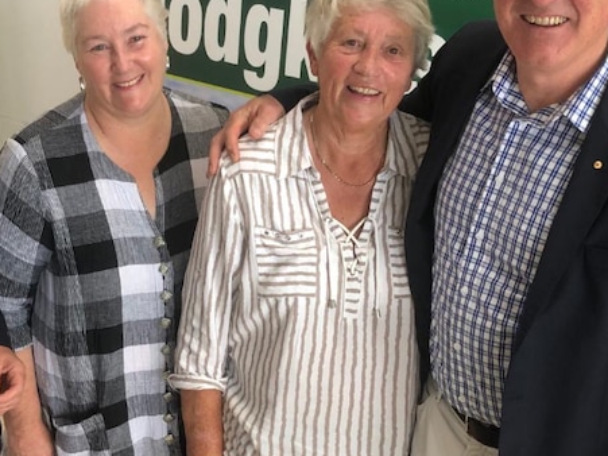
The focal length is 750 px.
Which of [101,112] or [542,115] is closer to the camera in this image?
[542,115]

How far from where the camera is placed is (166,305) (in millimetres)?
1524

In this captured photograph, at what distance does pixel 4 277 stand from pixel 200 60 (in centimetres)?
116

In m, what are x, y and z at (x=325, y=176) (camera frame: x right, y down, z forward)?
(0.04, -0.10, 1.37)

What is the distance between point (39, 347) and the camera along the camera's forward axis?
1579 mm

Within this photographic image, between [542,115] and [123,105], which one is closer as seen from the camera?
[542,115]

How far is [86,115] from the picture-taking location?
4.84 ft

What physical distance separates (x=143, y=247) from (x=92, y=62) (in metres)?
0.37

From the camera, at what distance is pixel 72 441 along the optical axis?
1576 mm

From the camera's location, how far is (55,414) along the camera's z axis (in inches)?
62.9

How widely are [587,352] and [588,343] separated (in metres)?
0.02

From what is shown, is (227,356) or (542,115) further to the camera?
(227,356)

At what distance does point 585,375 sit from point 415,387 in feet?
1.13

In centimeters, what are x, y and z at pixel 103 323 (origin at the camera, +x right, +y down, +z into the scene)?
(-40, 19, 149)

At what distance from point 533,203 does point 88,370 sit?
94 cm

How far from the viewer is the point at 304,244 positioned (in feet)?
4.37

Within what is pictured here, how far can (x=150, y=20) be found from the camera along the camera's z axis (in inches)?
57.1

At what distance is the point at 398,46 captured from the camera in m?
1.31

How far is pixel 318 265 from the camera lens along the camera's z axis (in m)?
1.33

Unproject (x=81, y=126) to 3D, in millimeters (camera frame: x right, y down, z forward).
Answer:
(-438, -201, 1454)

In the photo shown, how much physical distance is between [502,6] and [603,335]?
0.53m
